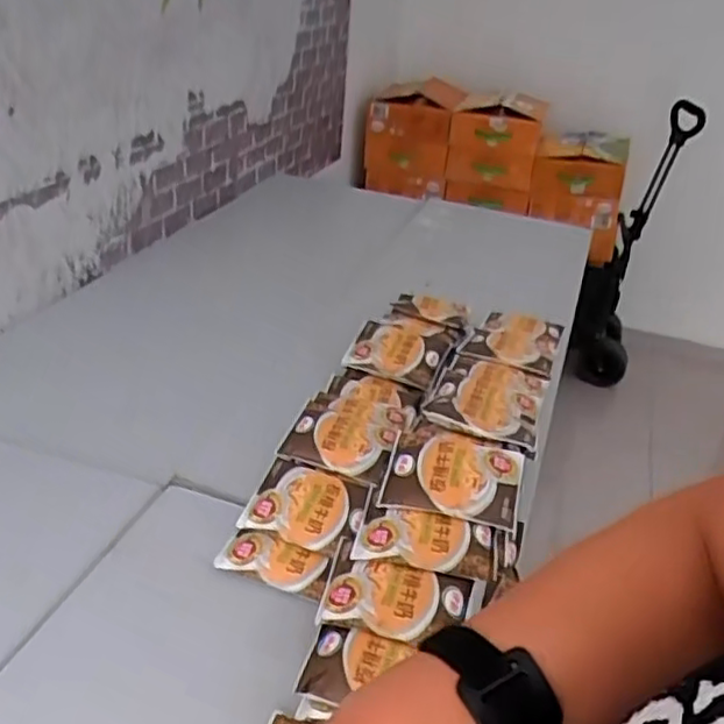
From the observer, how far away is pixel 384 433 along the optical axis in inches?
33.67

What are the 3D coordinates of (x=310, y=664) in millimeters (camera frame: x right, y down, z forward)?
(-43, 248, 607)

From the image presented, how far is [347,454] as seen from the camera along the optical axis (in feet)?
2.674

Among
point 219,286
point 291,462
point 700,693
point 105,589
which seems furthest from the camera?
point 219,286

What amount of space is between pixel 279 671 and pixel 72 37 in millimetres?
904

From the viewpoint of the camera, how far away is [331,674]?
0.595 m

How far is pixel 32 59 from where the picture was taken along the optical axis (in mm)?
1019

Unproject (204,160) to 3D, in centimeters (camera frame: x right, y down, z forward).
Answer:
(-33.6, -43.0, 157.3)

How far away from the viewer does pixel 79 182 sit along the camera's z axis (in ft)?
3.885

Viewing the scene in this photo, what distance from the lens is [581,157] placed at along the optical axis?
2170 mm

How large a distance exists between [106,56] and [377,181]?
1.438 metres

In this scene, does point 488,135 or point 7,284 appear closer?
point 7,284

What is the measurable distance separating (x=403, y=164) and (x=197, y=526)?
1.808m

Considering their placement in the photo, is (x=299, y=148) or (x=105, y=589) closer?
(x=105, y=589)

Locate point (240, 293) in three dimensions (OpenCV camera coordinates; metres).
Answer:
(-0.285, -0.160, 1.733)

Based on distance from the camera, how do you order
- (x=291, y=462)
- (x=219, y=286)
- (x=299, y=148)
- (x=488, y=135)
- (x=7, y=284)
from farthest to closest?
1. (x=488, y=135)
2. (x=299, y=148)
3. (x=219, y=286)
4. (x=7, y=284)
5. (x=291, y=462)

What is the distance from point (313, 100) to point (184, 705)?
170.8 cm

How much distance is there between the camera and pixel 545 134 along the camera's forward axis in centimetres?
229.0

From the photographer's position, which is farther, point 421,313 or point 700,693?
point 421,313

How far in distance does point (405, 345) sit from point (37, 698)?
616 millimetres

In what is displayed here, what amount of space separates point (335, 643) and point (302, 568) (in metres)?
0.107

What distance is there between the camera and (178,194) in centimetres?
150.3

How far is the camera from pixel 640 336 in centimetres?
276.6
